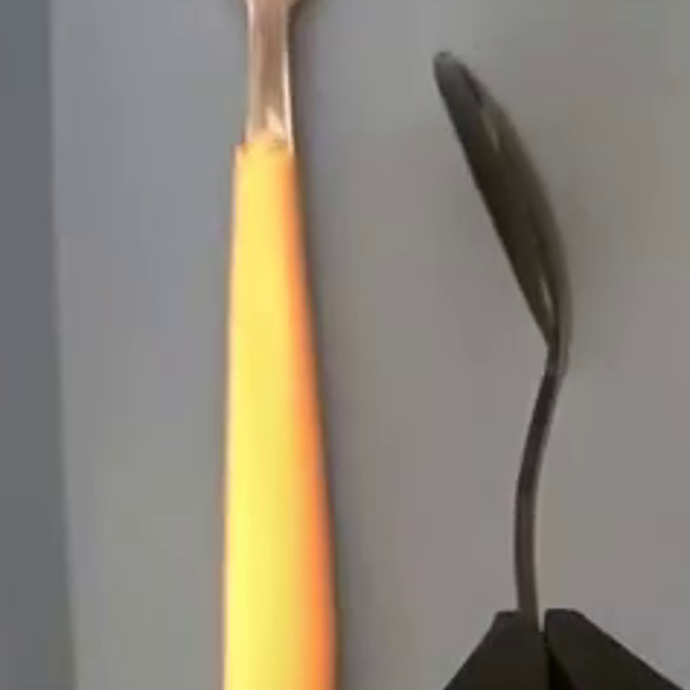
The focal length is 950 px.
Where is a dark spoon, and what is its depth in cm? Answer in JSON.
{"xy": [516, 202], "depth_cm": 15.3}
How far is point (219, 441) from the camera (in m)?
0.169
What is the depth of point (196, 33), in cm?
16.5
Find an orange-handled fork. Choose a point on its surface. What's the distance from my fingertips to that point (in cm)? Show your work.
Where the fingertips would meet: pixel (523, 655), depth ≈ 11.0 cm
Orange-handled fork: pixel (275, 455), depth ≈ 16.0 cm
Forward = object depth − fingertip depth = 16.0 − 11.0 = 5.0 cm
Right of the fingertips ≈ -3.7 cm
Down from the fingertips ≈ -2.5 cm
Distance = √(forward² + right² + down²) = √(5.0² + (-3.7)² + (-2.5)²) = 6.7 cm
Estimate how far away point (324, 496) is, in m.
0.164
